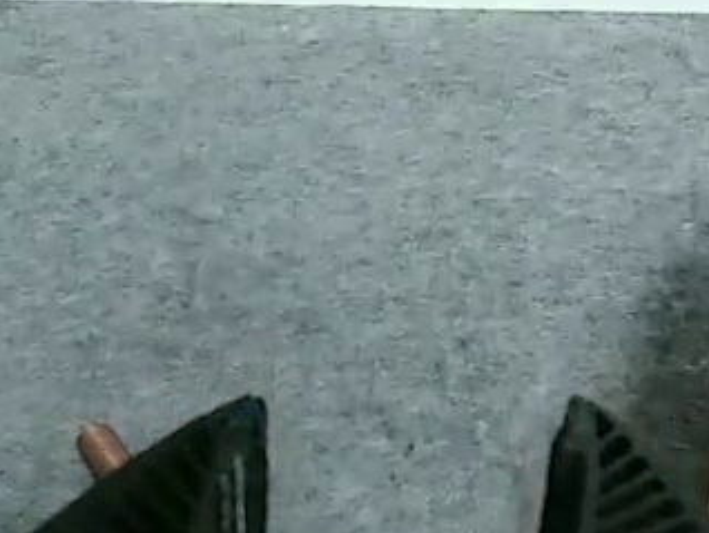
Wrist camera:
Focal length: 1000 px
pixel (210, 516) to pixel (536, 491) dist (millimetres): 147
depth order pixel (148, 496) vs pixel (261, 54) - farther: pixel (261, 54)
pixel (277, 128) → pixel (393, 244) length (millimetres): 84
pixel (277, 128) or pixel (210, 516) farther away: pixel (277, 128)
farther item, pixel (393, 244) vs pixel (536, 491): pixel (393, 244)
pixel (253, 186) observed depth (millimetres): 346
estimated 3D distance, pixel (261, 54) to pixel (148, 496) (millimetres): 336
